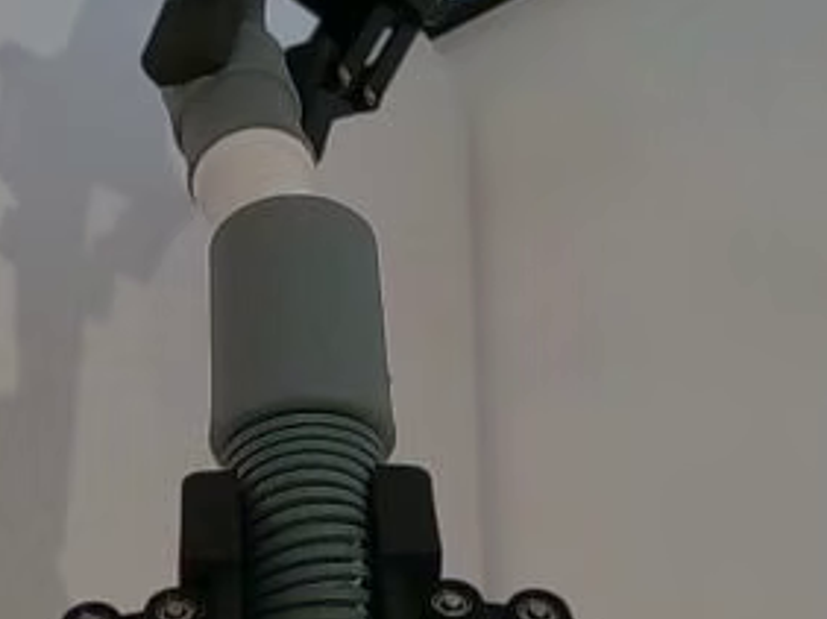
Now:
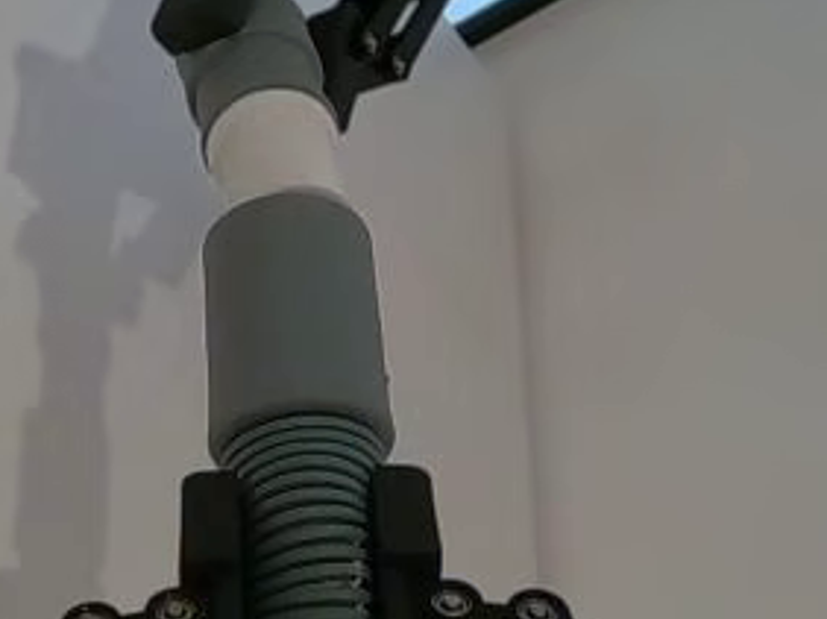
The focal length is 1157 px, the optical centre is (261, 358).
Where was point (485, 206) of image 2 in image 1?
[443, 199]
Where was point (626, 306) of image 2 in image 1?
[576, 301]
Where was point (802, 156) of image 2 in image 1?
[748, 162]
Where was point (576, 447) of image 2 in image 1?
[524, 436]
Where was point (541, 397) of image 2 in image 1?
[491, 386]
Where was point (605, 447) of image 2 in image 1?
[552, 437]
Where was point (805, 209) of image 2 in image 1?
[749, 213]
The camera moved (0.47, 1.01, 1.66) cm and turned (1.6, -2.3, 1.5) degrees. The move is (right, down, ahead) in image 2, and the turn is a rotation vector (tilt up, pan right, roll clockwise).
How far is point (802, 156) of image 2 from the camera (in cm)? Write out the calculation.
Match in image 1: (748, 162)
Lens distortion: small
With the camera's turn undone = (748, 162) rotated by (-1.6, 2.3, -1.5) degrees = (796, 178)
Shift in y = 178 - 156 = 22 px
Pixels from centre = 178 - 358 = -180 px
Depth = (focal length * move down - pixels from centre * move ahead) / shift = (1157 * 1.01 - (-180) * 1.66) / 22 = (1168.57 - (-298.8)) / 22 = 1467.37 / 22 = 66.7 cm
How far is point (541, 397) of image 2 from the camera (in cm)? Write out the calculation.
Match in image 1: (491, 386)
Lens distortion: small
With the camera's turn undone = (491, 386) rotated by (-1.6, 2.3, -1.5) degrees = (541, 412)
Shift in y = 412 - 397 = 15 px
Pixels from centre = 412 - 358 = 54 px
Depth = (focal length * move down - pixels from centre * move ahead) / shift = (1157 * 1.01 - 54 * 1.66) / 15 = (1168.57 - 89.64) / 15 = 1078.93 / 15 = 71.9 cm
